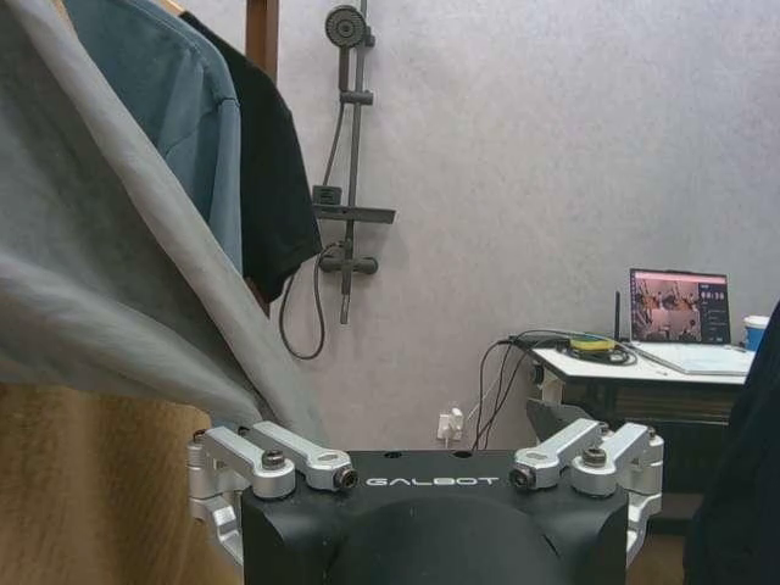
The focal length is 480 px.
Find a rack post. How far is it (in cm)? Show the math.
Location: (262, 29)
Edges: (245, 41), (278, 41)
Apparent span = 278 - 245 = 33 px
Real span ≈ 5.1 cm
Depth = focal length * real span / apparent span = 480 * 5.1 / 33 = 74.2 cm
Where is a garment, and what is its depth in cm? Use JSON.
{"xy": [274, 183], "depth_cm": 47.3}
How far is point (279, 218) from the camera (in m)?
0.476
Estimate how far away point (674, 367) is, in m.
1.243
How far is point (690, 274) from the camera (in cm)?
148.3
